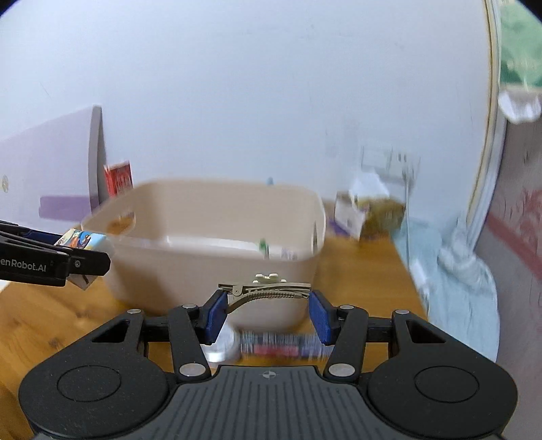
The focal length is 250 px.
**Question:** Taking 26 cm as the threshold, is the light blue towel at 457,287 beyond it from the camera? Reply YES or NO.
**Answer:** YES.

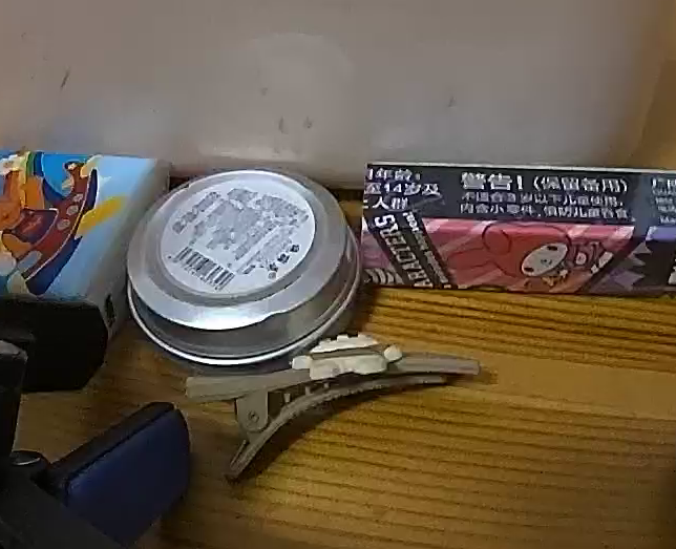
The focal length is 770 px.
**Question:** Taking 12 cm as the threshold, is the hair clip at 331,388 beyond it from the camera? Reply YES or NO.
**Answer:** YES.

